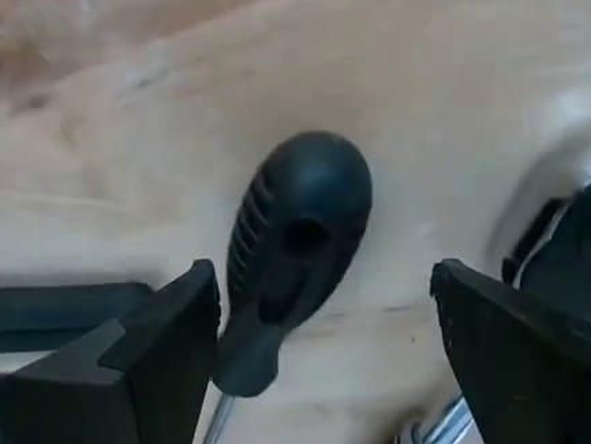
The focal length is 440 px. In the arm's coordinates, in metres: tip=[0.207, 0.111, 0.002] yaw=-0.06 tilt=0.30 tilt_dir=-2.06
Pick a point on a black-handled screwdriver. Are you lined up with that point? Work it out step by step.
Black-handled screwdriver: pixel (307, 201)
Going straight down, the gripper lands at: (329, 277)
Offset right in the picture ≈ -0.006 m
Offset up in the picture ≈ 0.023 m
Picture right, in the arm's axes = (cos(yaw), sin(yaw)) = (cos(-0.06), sin(-0.06)) = (0.998, -0.060)
Picture up, in the arm's axes = (-sin(yaw), cos(yaw)) = (0.060, 0.998)
Move = offset right · picture right + offset up · picture up = -0.006 · (0.998, -0.060) + 0.023 · (0.060, 0.998) = (-0.005, 0.023) m
Target = tip + move = (0.207, 0.111) + (-0.005, 0.023) = (0.202, 0.134) m
Length of the move = √((-0.005)² + 0.023²) = 0.024 m
Lined up (within 0.02 m)? 0.024 ≥ 0.02, so no
